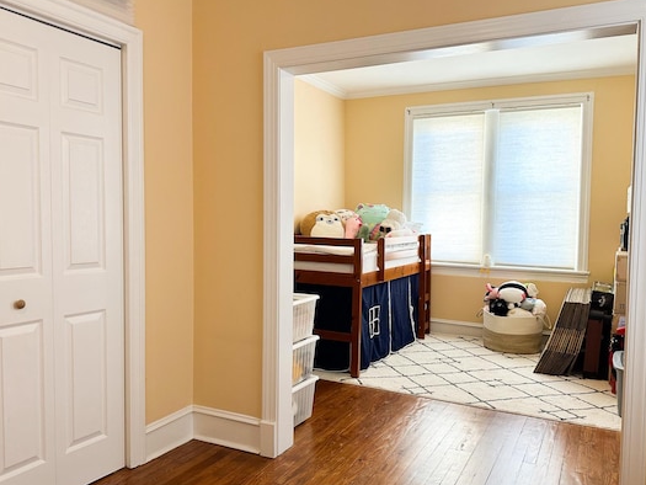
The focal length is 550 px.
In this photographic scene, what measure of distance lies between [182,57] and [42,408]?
1.77m

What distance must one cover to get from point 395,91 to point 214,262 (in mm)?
3652

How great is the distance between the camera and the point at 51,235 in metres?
2.23

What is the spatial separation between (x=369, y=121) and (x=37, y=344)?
452 cm

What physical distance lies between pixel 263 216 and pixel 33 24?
1.22 meters

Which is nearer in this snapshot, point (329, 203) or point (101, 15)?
point (101, 15)

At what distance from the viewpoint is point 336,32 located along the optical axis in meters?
2.56

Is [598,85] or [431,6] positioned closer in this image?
[431,6]

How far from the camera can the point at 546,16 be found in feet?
6.93

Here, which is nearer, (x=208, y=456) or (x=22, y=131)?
(x=22, y=131)

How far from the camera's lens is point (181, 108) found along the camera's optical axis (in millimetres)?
2859

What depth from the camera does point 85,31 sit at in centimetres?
234

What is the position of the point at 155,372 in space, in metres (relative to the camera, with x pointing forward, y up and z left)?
(2.74, -0.64, 0.83)

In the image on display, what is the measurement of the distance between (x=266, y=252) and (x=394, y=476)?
1217 millimetres

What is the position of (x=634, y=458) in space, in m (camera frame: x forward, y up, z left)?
(2.01, -0.80, -1.15)

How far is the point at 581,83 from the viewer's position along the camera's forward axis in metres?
5.07

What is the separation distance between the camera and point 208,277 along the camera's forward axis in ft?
9.60

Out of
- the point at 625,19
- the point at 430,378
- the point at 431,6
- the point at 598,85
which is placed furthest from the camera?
the point at 598,85

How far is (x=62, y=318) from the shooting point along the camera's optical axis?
7.53 ft

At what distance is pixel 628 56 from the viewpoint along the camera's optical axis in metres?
4.59

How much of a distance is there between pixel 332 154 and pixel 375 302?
207 cm

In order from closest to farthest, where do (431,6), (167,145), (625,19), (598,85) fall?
1. (625,19)
2. (431,6)
3. (167,145)
4. (598,85)

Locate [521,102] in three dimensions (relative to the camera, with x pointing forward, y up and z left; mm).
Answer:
(5302, 1333, -1894)
